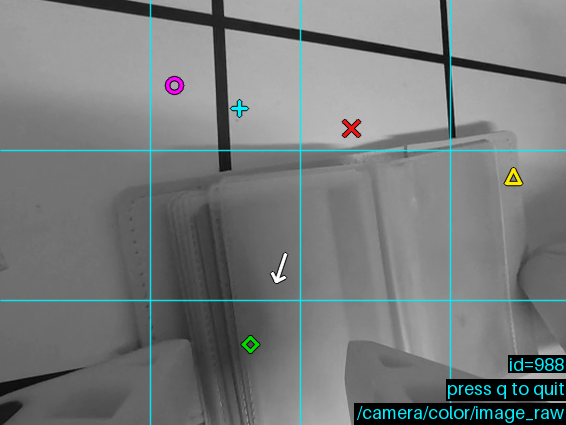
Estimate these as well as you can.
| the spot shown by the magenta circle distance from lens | 11.7 cm. |
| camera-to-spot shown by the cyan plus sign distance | 12.7 cm. |
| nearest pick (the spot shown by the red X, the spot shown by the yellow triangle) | The spot shown by the red X. |
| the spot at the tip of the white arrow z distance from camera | 11.3 cm. |
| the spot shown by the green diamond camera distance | 11.0 cm. |
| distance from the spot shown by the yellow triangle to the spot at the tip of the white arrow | 13.1 cm. |
